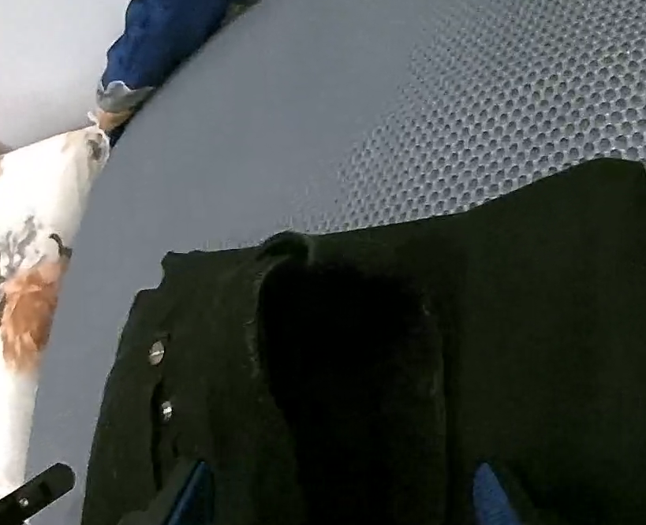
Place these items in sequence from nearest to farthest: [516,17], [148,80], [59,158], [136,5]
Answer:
[516,17] < [136,5] < [148,80] < [59,158]

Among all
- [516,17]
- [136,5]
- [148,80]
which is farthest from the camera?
[148,80]

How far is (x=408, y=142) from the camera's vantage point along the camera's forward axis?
205mm

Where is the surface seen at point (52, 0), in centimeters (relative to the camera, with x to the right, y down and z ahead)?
(-40.0, -40.9, 56.7)

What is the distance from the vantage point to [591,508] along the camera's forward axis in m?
0.100

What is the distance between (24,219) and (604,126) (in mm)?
772

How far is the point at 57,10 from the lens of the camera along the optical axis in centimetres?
58.9

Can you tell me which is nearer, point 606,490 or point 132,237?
point 606,490

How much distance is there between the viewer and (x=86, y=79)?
0.737 meters

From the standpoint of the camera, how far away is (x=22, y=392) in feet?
1.856

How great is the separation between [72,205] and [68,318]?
0.215m

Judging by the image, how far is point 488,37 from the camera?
0.196 metres

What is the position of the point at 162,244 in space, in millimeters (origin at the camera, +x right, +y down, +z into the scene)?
(-124, -16, 365)

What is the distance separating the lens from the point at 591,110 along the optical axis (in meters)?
0.145

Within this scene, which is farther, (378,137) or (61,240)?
(61,240)

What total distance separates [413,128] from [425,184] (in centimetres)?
3.4

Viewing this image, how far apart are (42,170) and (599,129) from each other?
790 mm

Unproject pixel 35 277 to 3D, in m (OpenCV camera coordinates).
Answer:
(-0.418, 0.006, 0.620)

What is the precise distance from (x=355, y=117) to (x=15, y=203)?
2.272ft

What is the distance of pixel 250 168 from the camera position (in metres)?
0.304

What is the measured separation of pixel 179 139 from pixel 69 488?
321 mm

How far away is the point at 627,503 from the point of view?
0.093 meters

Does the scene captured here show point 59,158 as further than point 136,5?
Yes
